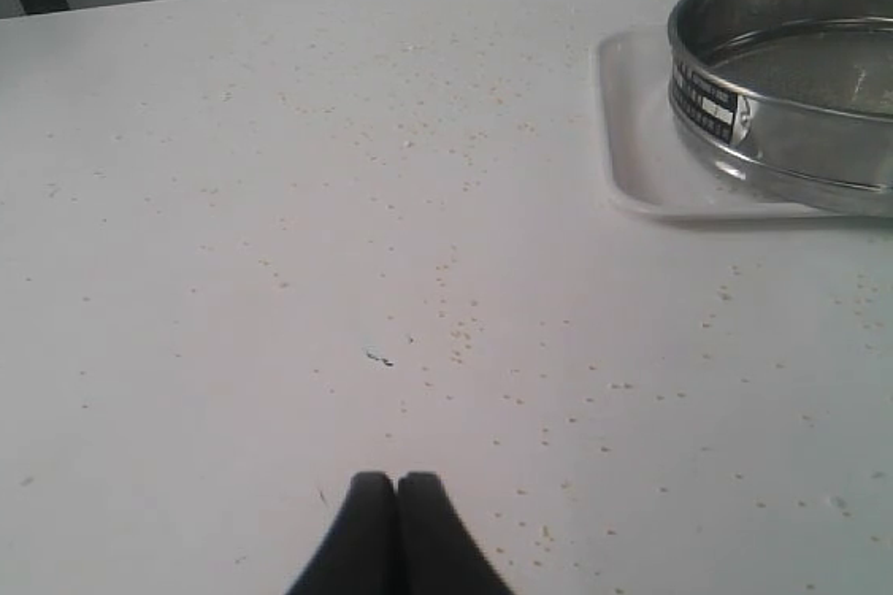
In gripper coordinates, how is the sieve at 782,127 offset from the fingertips?
17.1cm to the right, 3.1cm up, 24.8cm forward
